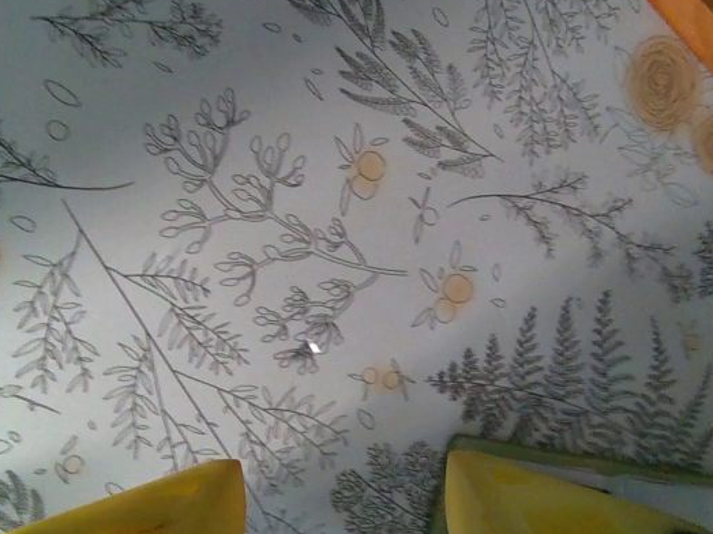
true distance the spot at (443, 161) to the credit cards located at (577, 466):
0.140 metres.
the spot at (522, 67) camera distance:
0.211 metres.
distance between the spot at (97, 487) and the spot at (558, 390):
0.181 metres.
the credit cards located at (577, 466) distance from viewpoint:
0.224 metres.
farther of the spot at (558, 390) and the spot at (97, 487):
The spot at (558, 390).
